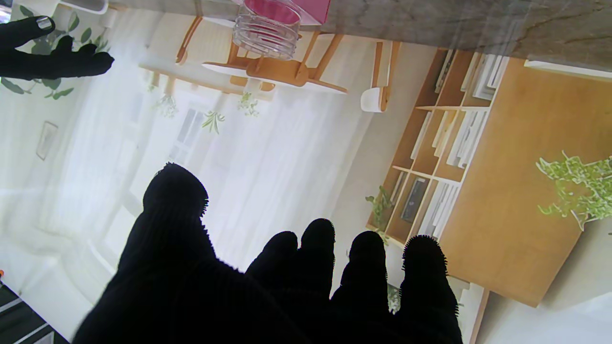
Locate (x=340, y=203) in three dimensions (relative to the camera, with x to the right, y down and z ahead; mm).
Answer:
(76, 51, 479)

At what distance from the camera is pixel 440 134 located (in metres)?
0.431

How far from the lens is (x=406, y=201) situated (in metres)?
0.435

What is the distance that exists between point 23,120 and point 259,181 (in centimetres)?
105.1

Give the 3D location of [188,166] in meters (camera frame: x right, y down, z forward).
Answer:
(-0.282, -0.022, 0.662)

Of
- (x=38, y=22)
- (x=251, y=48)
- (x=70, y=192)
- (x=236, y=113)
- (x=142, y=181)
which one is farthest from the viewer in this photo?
(x=70, y=192)

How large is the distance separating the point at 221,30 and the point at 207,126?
25.3 cm

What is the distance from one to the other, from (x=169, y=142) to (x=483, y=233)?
0.730 metres

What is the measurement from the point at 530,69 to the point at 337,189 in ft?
1.167

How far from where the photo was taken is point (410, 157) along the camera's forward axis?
1.454 ft

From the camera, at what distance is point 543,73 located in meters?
0.392

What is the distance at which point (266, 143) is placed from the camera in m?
0.567

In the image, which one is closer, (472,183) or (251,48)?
(251,48)

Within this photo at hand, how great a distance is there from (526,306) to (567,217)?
0.139 meters

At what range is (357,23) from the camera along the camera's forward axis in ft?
1.480

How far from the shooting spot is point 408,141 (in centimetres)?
44.9

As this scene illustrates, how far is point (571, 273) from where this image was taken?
1.152ft

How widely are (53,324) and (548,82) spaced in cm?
140.3

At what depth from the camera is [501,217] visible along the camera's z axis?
383 mm

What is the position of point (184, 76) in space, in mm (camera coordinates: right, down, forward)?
(-310, -270, 707)

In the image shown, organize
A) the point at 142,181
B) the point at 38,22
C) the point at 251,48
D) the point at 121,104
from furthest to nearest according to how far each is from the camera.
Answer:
the point at 121,104 > the point at 142,181 > the point at 38,22 > the point at 251,48

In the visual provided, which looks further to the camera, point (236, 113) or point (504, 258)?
point (236, 113)

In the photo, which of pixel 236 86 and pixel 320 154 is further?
pixel 236 86
